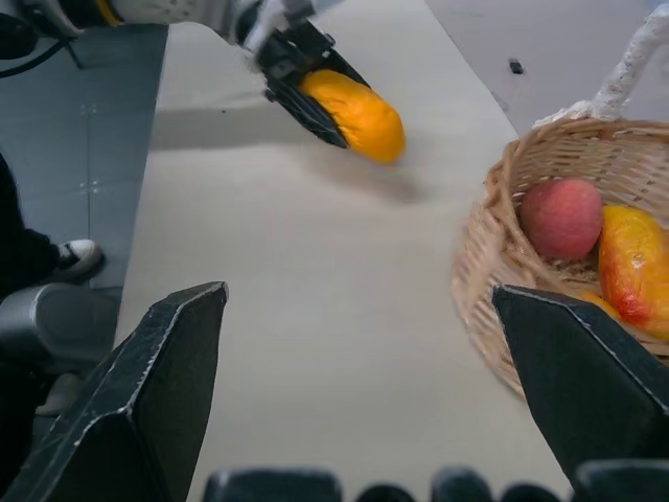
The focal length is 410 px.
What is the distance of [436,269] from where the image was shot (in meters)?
0.33

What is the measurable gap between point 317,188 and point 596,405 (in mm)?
309

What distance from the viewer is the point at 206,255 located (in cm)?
32.5

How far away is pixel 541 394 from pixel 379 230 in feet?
0.87

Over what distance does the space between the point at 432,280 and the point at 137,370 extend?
28.2cm

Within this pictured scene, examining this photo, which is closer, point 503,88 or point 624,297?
point 624,297

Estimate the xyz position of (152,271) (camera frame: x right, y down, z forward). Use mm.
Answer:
(-135, 15, 315)

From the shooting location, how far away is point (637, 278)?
0.27 meters

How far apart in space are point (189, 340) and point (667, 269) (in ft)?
1.05

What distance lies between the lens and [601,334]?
2.72 inches

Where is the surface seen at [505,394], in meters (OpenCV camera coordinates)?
(0.117, 0.094, 0.271)

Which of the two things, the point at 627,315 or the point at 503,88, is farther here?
the point at 503,88

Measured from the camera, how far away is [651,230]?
293 mm

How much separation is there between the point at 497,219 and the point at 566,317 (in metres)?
0.18

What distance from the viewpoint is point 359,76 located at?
0.38 m

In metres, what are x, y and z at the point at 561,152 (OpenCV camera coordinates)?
(0.174, -0.074, 0.305)

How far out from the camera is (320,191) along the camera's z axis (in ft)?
1.18

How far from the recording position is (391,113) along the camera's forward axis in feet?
1.17

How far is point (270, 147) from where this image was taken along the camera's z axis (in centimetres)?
38.8

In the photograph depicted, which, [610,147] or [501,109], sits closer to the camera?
[610,147]

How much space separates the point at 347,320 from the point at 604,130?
9.15 inches
